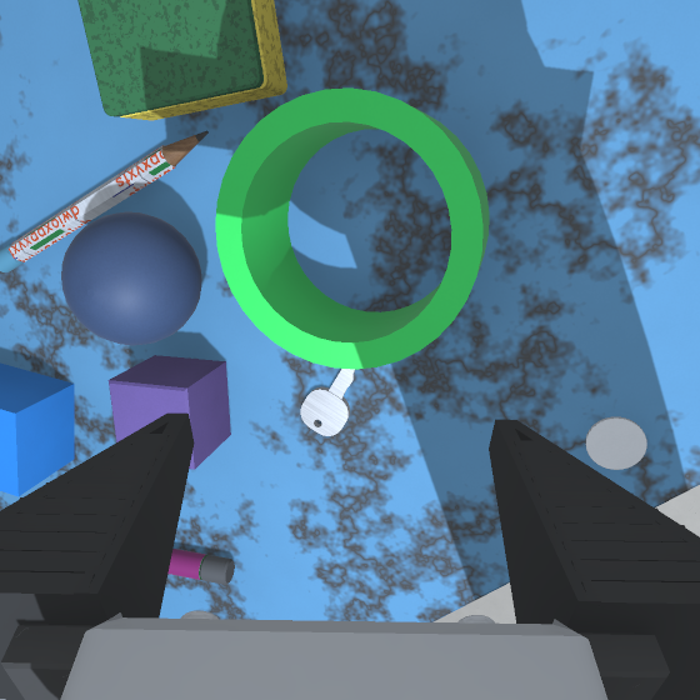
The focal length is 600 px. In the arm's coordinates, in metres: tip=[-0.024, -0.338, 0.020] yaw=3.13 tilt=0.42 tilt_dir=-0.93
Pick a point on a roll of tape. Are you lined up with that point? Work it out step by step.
Roll of tape: at (273, 258)
Where the gripper would land: (412, 323)
Gap right in the image ≈ -0.062 m
Gap up in the image ≈ 0.016 m
Image right, in the arm's axes = (cos(yaw), sin(yaw)) = (cos(3.13), sin(3.13)) = (-1.000, 0.012)
Image up, in the arm's axes = (-sin(yaw), cos(yaw)) = (-0.012, -1.000)
Move = gap right * image right + gap up * image up = -0.062 * (-1.000, 0.012) + 0.016 * (-0.012, -1.000) = (0.062, -0.017) m
New position = tip + move = (-0.024, -0.338) + (0.062, -0.017) = (0.038, -0.355) m
Length of the move = sqrt(0.062^2 + (-0.017)^2) = 0.064 m
Lined up (within 0.02 m)? 0.064 >= 0.02, so no
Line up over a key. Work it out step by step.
Key: at (329, 405)
Where the gripper would land: (412, 323)
Gap right in the image ≈ -0.043 m
Gap up in the image ≈ -0.055 m
Image right, in the arm's axes = (cos(yaw), sin(yaw)) = (cos(3.13), sin(3.13)) = (-1.000, 0.012)
Image up, in the arm's axes = (-sin(yaw), cos(yaw)) = (-0.012, -1.000)
Move = gap right * image right + gap up * image up = -0.043 * (-1.000, 0.012) + (-0.055) * (-0.012, -1.000) = (0.044, 0.054) m
New position = tip + move = (-0.024, -0.338) + (0.044, 0.054) = (0.020, -0.284) m
Length of the move = sqrt(0.044^2 + 0.054^2) = 0.070 m
Already lined up (within 0.02 m)? 0.070 >= 0.02, so no
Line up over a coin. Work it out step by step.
Coin: at (616, 443)
Where the gripper would land: (412, 323)
Gap right in the image ≈ 0.083 m
Gap up in the image ≈ -0.056 m
Image right, in the arm's axes = (cos(yaw), sin(yaw)) = (cos(3.13), sin(3.13)) = (-1.000, 0.012)
Image up, in the arm's axes = (-sin(yaw), cos(yaw)) = (-0.012, -1.000)
Move = gap right * image right + gap up * image up = 0.083 * (-1.000, 0.012) + (-0.056) * (-0.012, -1.000) = (-0.082, 0.057) m
New position = tip + move = (-0.024, -0.338) + (-0.082, 0.057) = (-0.106, -0.281) m
Length of the move = sqrt((-0.082)^2 + 0.057^2) = 0.100 m
Already lined up (within 0.02 m)? 0.100 >= 0.02, so no
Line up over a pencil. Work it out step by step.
Pencil: at (98, 201)
Where the gripper would land: (412, 323)
Gap right in the image ≈ -0.152 m
Gap up in the image ≈ 0.033 m
Image right, in the arm's axes = (cos(yaw), sin(yaw)) = (cos(3.13), sin(3.13)) = (-1.000, 0.012)
Image up, in the arm's axes = (-sin(yaw), cos(yaw)) = (-0.012, -1.000)
Move = gap right * image right + gap up * image up = -0.152 * (-1.000, 0.012) + 0.033 * (-0.012, -1.000) = (0.152, -0.035) m
New position = tip + move = (-0.024, -0.338) + (0.152, -0.035) = (0.128, -0.373) m
Length of the move = sqrt(0.152^2 + (-0.035)^2) = 0.156 m
Already lined up (within 0.02 m)? 0.156 >= 0.02, so no
